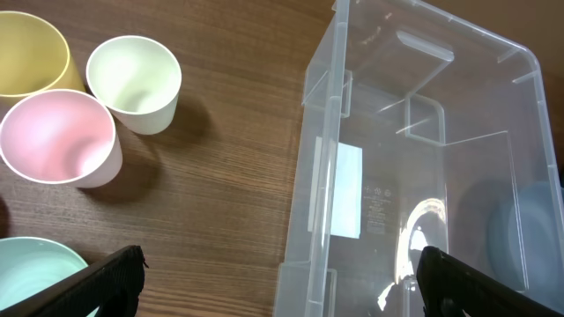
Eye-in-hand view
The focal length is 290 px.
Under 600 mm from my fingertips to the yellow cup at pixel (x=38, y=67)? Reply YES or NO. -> YES
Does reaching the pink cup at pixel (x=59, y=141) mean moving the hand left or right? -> left
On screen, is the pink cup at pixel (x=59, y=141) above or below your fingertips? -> above
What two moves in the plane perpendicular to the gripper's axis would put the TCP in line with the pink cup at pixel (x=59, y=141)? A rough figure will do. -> left: 0.21 m, down: 0.03 m
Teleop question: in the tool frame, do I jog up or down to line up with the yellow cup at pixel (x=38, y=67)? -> up
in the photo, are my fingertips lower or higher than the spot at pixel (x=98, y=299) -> higher
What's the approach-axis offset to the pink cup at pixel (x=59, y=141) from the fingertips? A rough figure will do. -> 0.18 m
